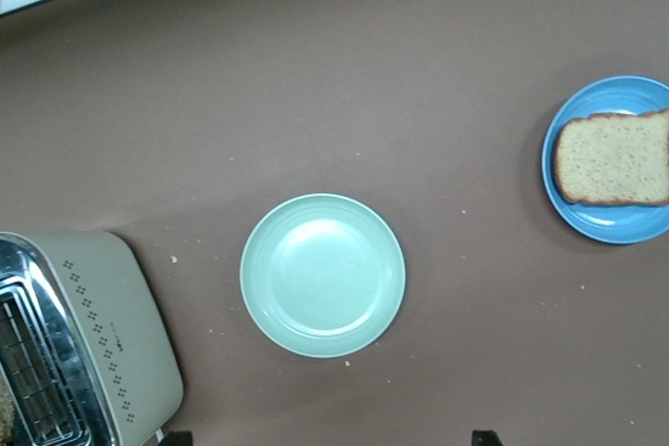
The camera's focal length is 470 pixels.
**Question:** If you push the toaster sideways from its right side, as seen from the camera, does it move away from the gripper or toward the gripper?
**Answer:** away from the gripper

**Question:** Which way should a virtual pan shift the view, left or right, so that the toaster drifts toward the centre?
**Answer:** left

